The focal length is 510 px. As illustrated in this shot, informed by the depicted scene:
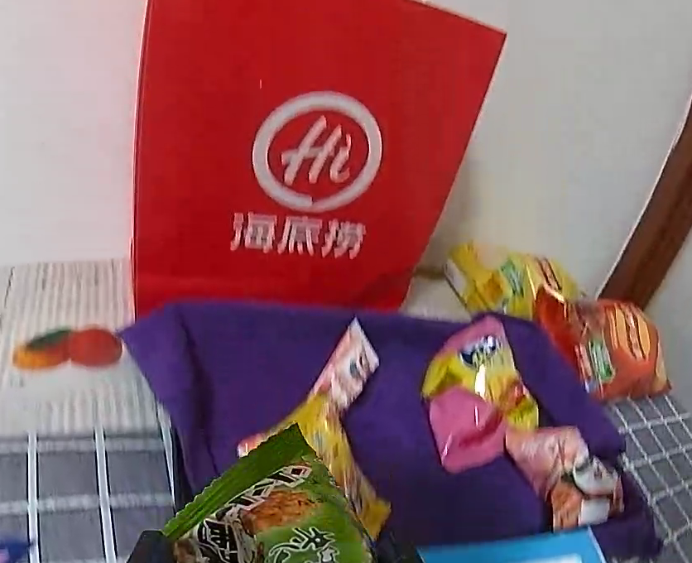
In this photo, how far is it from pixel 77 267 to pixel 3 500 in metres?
0.242

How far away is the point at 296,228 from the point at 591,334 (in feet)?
0.989

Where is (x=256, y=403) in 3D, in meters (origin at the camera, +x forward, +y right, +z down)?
(0.328, -0.060, 0.081)

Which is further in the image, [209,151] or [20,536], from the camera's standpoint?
[209,151]

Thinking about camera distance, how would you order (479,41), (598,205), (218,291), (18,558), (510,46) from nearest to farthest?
1. (18,558)
2. (479,41)
3. (218,291)
4. (510,46)
5. (598,205)

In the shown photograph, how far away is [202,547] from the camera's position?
0.104 m

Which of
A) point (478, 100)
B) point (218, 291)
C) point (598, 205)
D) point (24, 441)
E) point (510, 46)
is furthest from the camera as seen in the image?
point (598, 205)

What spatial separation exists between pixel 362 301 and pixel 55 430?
0.826 ft

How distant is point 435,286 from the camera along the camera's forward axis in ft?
1.791

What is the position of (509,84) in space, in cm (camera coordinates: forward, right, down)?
(48.8, 17.2, -21.3)

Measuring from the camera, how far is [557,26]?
46.1cm

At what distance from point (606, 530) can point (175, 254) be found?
351mm

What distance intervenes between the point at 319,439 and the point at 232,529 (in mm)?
150

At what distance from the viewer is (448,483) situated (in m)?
0.315

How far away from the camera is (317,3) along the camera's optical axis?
0.263m

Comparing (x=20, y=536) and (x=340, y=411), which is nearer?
(x=20, y=536)

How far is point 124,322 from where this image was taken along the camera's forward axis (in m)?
0.370

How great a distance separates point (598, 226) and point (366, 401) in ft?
1.631

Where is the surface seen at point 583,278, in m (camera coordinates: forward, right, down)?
(0.724, 0.364, -0.023)

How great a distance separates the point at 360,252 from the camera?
1.258 feet

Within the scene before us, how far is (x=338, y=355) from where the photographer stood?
33.6cm

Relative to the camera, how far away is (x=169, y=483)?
0.261 m

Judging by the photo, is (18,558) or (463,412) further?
(463,412)
